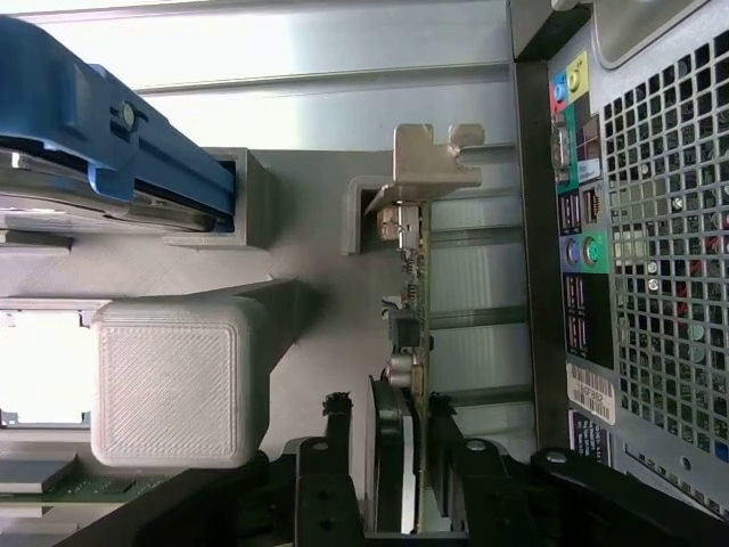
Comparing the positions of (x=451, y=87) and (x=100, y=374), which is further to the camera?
(x=451, y=87)

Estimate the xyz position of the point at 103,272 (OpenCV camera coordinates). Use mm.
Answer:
(-124, -3, 213)

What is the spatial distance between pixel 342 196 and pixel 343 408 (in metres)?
0.11

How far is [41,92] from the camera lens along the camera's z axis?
0.212ft

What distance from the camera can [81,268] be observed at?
212 mm

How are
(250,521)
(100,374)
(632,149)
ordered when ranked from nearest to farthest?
1. (100,374)
2. (250,521)
3. (632,149)

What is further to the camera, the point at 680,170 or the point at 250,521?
the point at 680,170

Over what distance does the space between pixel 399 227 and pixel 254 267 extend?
100 mm

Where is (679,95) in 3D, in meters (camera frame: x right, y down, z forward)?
(0.090, -0.052, 0.126)

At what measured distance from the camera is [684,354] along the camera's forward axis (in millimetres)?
132

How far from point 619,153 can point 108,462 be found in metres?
0.17

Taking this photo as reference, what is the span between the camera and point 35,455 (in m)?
0.21

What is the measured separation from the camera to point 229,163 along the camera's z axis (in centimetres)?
17.6

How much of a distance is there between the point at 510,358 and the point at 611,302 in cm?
6.6

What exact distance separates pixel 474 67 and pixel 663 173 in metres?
0.12

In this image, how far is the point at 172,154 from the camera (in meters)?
0.12

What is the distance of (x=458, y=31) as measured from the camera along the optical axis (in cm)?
21.6

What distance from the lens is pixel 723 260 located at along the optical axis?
11.5 cm

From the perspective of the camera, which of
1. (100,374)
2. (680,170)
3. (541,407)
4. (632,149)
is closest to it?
(100,374)

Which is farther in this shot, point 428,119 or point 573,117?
point 428,119

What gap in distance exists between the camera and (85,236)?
0.21m

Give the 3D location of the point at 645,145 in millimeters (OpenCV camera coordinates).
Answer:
(91, -43, 143)
